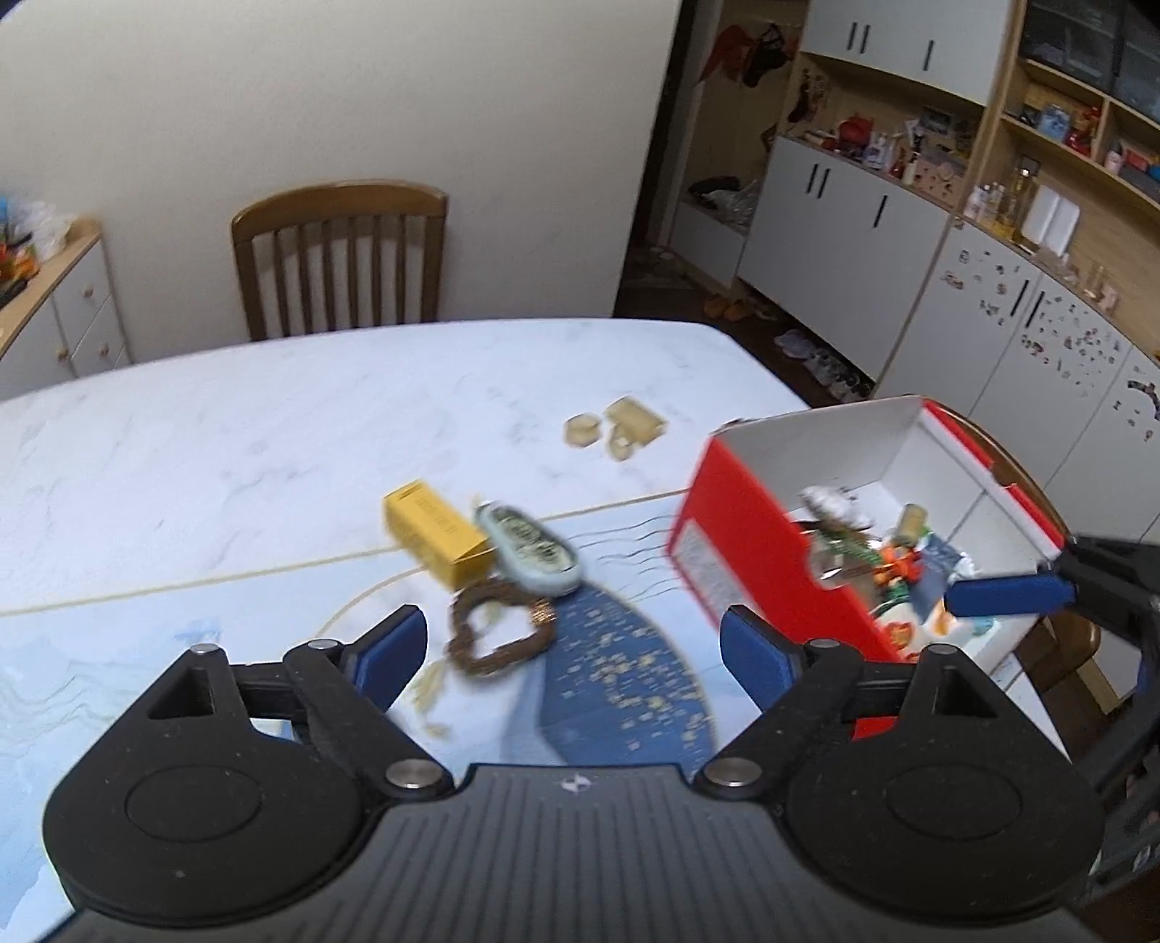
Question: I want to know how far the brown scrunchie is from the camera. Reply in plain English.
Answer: I'd estimate 29 centimeters.

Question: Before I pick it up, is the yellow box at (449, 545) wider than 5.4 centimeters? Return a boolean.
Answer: false

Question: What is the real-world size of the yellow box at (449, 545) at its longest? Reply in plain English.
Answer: Around 8 centimeters, longest side.

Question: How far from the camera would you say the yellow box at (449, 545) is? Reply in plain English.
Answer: The depth is 33 centimeters.

